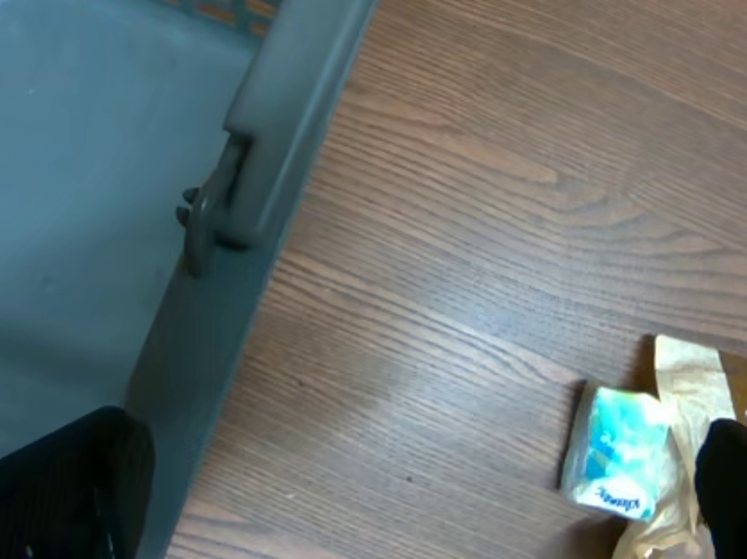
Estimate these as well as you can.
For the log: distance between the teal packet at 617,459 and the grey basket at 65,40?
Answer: 42.0 centimetres
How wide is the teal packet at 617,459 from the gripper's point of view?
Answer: 5.8 centimetres
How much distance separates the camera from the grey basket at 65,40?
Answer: 34.8 centimetres
